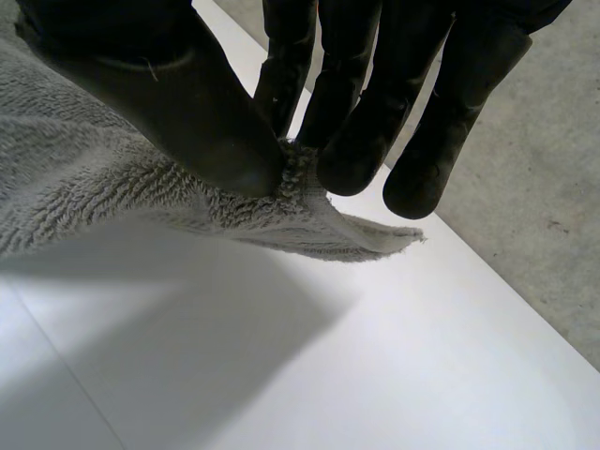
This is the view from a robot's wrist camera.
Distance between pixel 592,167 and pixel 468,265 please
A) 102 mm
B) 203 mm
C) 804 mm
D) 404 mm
B)
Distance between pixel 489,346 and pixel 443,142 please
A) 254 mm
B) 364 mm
B)
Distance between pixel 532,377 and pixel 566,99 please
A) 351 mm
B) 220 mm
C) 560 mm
A)
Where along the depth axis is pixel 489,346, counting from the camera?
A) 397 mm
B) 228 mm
A)
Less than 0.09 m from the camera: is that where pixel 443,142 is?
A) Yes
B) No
B)
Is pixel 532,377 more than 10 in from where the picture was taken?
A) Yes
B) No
A)
